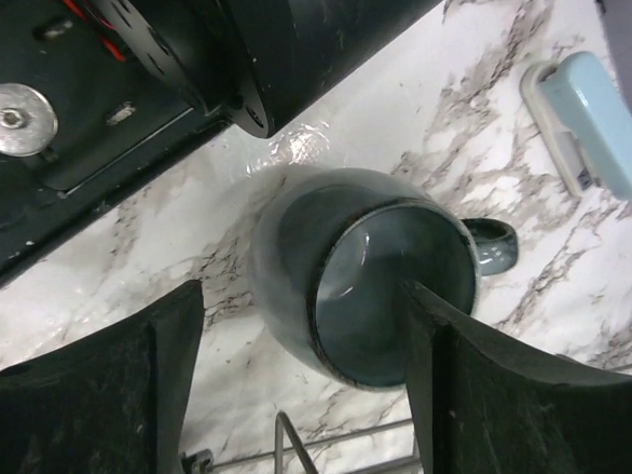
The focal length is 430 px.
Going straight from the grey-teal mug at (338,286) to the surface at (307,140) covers 3.2 in.
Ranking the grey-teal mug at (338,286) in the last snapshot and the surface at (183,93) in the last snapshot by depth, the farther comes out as the grey-teal mug at (338,286) in the last snapshot.
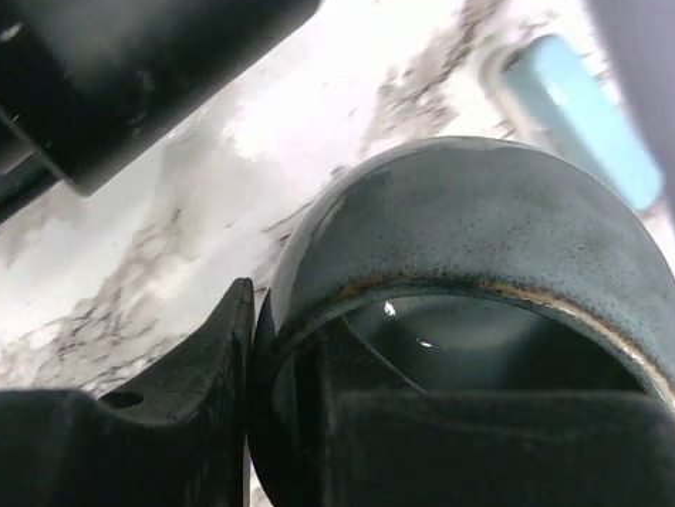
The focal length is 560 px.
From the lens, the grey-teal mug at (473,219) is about 4.0 in away.
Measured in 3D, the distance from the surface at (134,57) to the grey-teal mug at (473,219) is 2.6 in.
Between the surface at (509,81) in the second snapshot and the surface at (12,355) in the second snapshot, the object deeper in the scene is the surface at (509,81) in the second snapshot.
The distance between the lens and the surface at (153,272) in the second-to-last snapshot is 8.4 in.
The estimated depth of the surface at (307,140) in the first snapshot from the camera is 9.0 in.
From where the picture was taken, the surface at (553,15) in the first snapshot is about 10.8 in away.
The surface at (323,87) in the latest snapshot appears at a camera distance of 9.9 in.
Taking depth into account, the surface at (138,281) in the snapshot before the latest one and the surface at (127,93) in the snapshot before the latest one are 3.5 in apart.
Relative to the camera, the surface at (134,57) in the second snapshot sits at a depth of 3.6 in.
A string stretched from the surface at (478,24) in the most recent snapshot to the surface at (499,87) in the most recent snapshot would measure 1.3 in.
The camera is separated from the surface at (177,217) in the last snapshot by 9.2 in.
